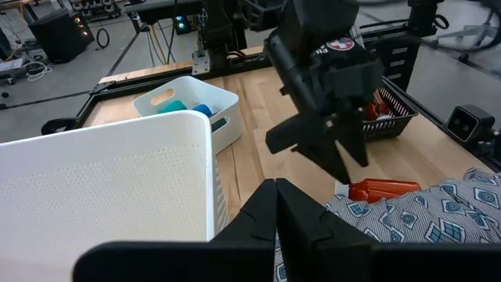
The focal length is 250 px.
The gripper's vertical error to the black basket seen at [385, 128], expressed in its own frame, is 0.07 m down.
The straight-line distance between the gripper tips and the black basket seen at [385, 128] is 0.39 m.
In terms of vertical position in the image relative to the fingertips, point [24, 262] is further down.
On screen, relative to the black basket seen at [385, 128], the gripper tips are lower.
